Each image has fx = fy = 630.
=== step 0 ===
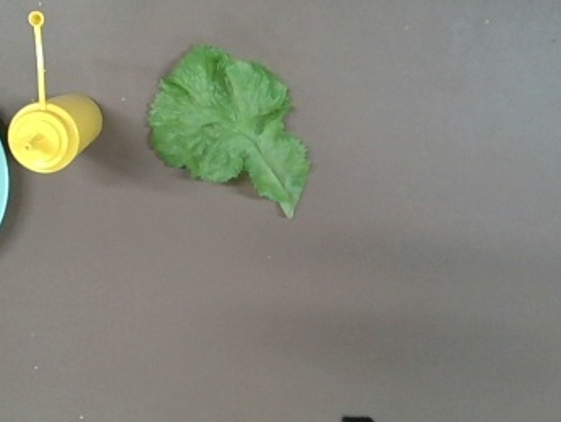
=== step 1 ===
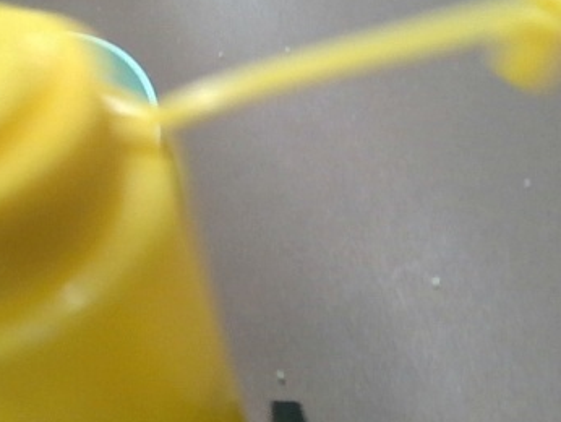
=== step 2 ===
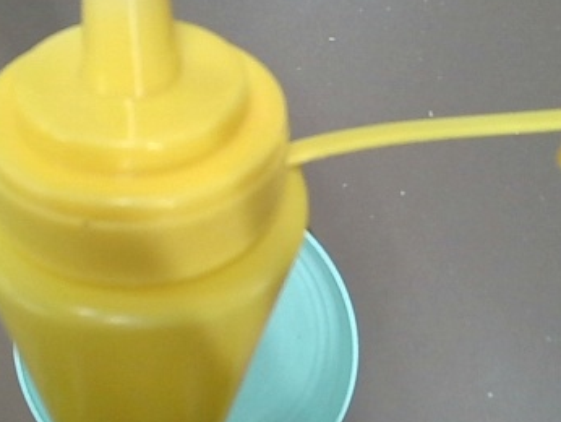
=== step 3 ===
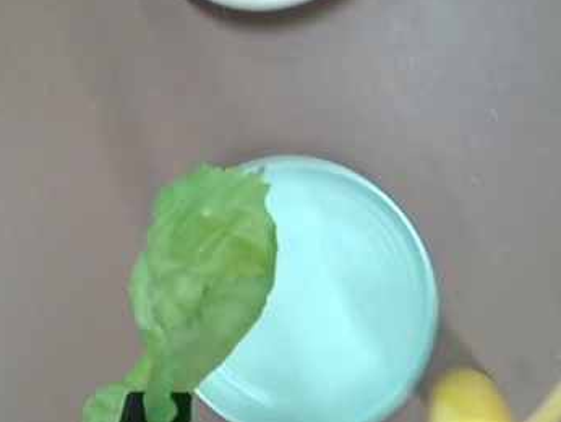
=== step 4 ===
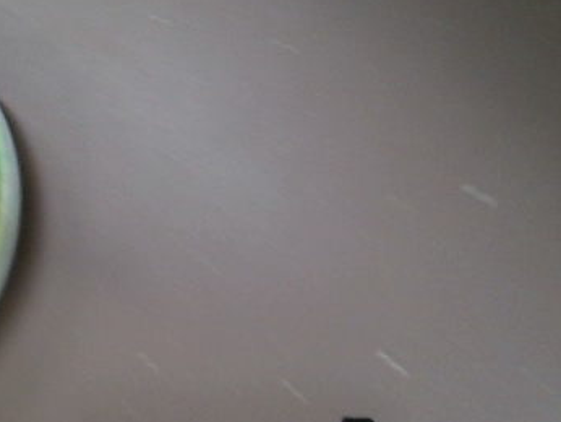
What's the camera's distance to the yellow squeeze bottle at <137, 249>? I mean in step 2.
I'd say 83 millimeters.
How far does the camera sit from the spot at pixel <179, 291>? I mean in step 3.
I'd say 147 millimeters.
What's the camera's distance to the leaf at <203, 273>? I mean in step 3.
It's roughly 148 millimeters from the lens.
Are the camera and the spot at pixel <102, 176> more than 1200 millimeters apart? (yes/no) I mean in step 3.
no
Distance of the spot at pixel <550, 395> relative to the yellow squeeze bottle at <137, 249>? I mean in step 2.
roughly 365 millimeters
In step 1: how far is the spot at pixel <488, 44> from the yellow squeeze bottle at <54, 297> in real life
Around 223 millimeters.
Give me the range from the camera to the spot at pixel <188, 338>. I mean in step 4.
Estimated at 294 millimeters.
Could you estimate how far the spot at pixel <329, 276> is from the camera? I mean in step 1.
The depth is 210 millimeters.
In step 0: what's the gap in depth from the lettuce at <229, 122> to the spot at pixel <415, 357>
The gap is 95 millimeters.
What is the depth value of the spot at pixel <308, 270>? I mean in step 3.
Roughly 466 millimeters.
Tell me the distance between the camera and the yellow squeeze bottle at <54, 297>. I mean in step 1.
It's 68 millimeters away.
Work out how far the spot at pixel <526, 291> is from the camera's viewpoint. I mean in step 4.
About 298 millimeters from the camera.
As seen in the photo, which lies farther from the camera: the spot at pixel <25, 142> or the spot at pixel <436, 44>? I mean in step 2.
Farther: the spot at pixel <436, 44>
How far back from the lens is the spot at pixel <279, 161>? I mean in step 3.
Approximately 458 millimeters.
